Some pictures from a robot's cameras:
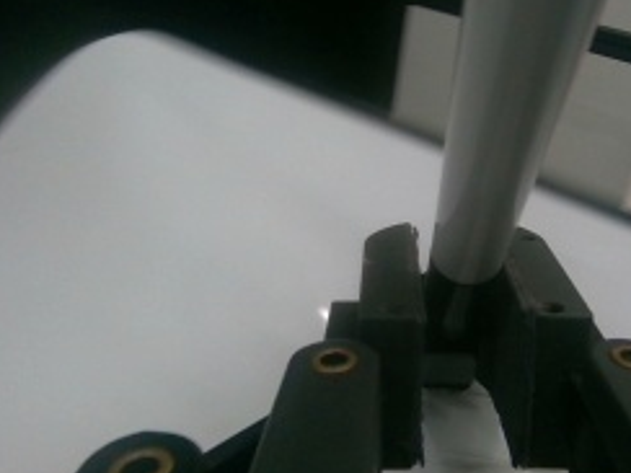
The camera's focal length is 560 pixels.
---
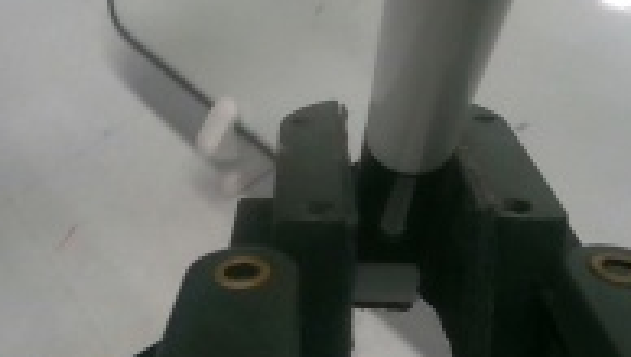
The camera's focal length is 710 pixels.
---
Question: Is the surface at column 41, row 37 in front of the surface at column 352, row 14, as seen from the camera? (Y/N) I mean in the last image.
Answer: N

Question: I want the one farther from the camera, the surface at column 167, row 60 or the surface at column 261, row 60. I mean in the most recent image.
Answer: the surface at column 167, row 60

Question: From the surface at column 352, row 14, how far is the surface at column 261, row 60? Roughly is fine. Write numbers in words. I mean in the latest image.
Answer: four centimetres

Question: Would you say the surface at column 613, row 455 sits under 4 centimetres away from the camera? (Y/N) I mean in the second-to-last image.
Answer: N

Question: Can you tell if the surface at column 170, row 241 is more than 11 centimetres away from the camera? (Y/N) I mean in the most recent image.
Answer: Y

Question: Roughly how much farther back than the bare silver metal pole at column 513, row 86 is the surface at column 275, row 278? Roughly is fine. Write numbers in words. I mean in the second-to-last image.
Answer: nine centimetres

